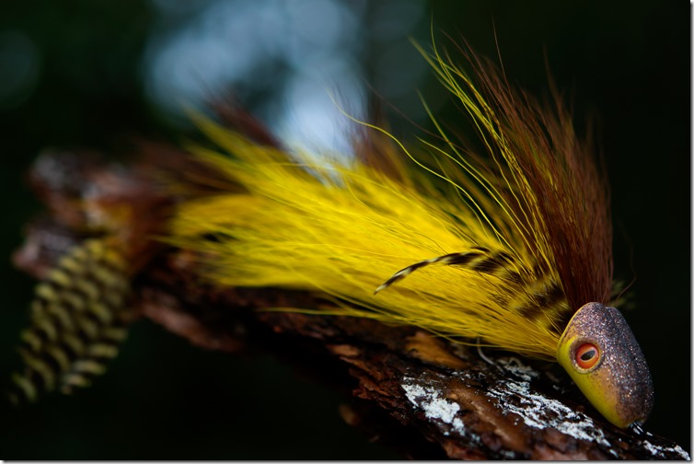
### Tell me the width of the fishing fly in the real world. A rough figure will do.
0.05 m

### Whats the length of the glittery lure head
A rough figure will do.
0.02 m

### Say the depth of the glittery lure head. A rough figure will do.
0.10 m

